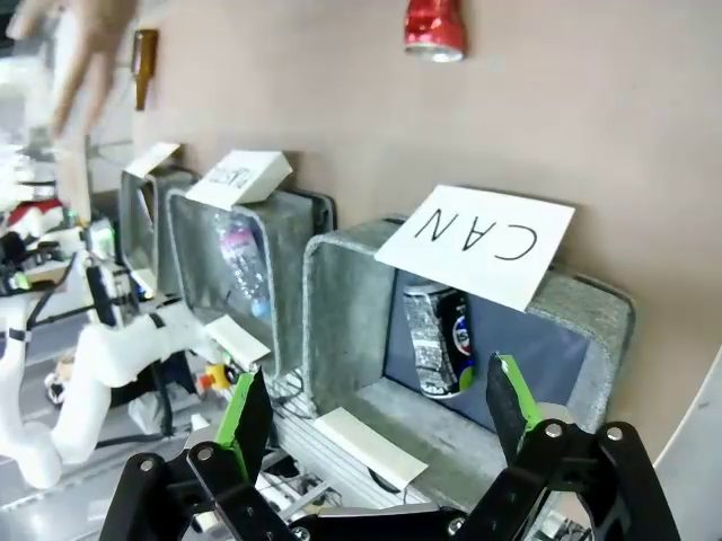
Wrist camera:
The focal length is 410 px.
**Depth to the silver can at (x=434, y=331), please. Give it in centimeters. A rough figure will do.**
Around 37 cm.

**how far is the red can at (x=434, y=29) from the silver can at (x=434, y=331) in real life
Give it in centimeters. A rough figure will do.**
About 26 cm.

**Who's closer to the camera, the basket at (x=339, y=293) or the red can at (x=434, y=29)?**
The red can is in front.

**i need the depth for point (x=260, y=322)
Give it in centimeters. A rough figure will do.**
Close to 63 cm.

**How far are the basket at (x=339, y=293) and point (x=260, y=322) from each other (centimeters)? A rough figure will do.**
25 cm

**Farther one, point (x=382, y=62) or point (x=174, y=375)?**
Point (x=174, y=375), it's more distant.

